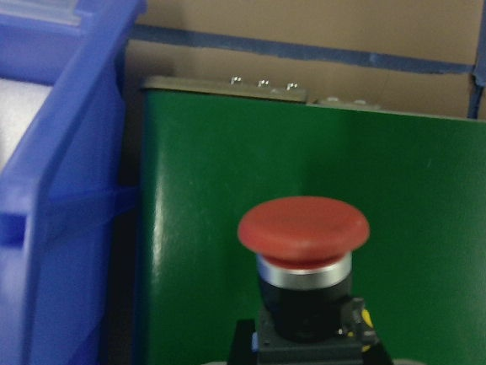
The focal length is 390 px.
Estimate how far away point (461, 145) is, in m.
0.192
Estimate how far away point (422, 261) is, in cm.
19.4
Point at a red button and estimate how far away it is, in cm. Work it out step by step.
Position in the image: (295, 231)
Opposite edges: (238, 231), (369, 231)
Size in the image = 369 − 238 = 131 px
Actual size ≈ 4.7 cm
Depth = focal length × actual size ÷ size in the image = 390 × 4.7 ÷ 131 = 14.0 cm
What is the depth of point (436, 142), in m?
0.190
